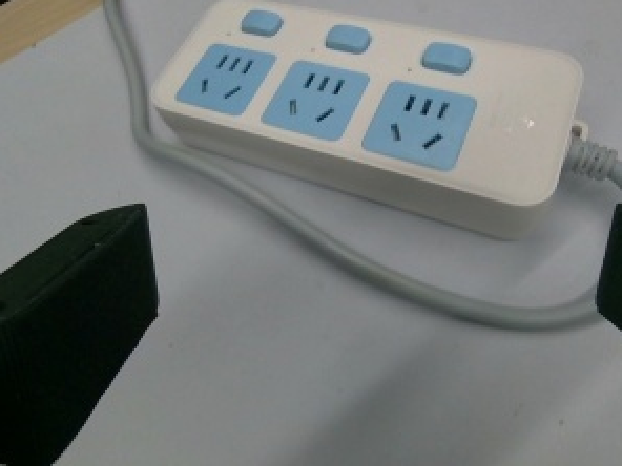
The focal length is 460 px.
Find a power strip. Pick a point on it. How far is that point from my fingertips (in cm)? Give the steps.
Where the fingertips would meet: pixel (381, 244), depth ≈ 11.4 cm
Power strip: pixel (415, 116), depth ≈ 16.8 cm
Ahead = object depth − fingertip depth = 16.8 − 11.4 = 5.4 cm
Right of the fingertips ≈ 1.7 cm
Down from the fingertips ≈ -4.4 cm
Straight-line distance = √(ahead² + right² + down²) = √(5.4² + 1.7² + (-4.4)²) = 7.2 cm
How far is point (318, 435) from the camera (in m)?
0.15
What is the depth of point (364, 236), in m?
0.18
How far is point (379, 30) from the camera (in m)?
0.19
